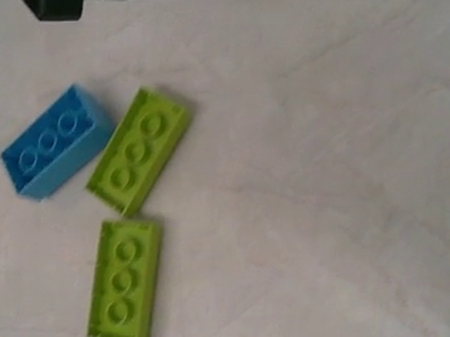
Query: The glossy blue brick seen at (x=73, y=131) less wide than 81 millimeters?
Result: Yes
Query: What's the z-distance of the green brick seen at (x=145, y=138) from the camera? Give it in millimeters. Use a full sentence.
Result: The depth of the green brick seen at (x=145, y=138) is 294 millimeters.
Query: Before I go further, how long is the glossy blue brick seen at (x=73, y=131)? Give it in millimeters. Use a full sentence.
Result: The true length of the glossy blue brick seen at (x=73, y=131), not its pixel size, is 67 millimeters.
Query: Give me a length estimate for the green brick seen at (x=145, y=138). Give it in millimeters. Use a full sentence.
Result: A ruler laid along the green brick seen at (x=145, y=138) would read about 63 millimeters.
